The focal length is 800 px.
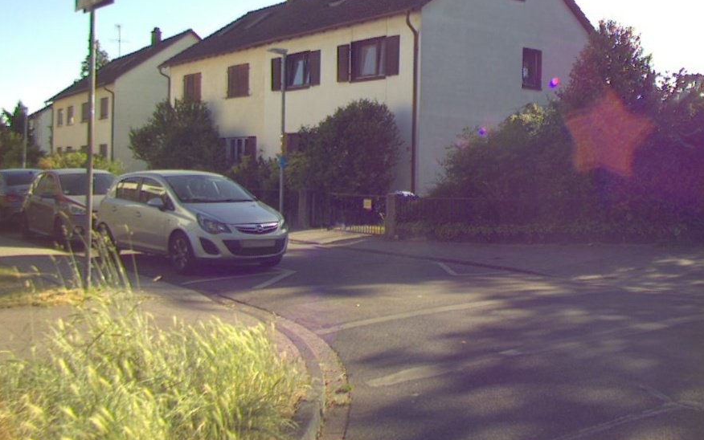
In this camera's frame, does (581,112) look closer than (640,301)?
No

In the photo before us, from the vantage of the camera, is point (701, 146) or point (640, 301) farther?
point (701, 146)

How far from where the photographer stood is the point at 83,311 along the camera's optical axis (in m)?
7.90

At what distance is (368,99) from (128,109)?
29.1m

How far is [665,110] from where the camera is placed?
1643cm

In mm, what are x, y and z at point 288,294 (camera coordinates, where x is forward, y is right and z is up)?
(9667, -749, -848)

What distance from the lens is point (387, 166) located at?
2277 centimetres

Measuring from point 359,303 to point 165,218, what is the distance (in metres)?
4.19

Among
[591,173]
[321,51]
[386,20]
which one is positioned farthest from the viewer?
[321,51]

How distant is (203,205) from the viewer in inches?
465

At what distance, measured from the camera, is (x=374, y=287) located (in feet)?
33.4

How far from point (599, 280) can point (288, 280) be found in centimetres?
448

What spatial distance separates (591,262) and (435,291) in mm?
4760

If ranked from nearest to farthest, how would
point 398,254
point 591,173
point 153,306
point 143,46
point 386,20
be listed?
1. point 153,306
2. point 398,254
3. point 591,173
4. point 386,20
5. point 143,46

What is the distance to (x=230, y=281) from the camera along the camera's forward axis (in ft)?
35.5

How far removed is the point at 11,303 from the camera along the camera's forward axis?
27.0ft

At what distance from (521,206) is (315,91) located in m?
12.8

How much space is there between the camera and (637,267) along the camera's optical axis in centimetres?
1292

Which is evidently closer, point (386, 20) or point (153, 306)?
point (153, 306)

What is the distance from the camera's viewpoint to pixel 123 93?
48.4m

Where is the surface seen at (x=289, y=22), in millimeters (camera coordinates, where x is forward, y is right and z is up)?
(30293, -2356, 7294)

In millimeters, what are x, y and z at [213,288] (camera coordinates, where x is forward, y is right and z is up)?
(10349, -1748, -834)

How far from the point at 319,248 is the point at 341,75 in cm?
1177
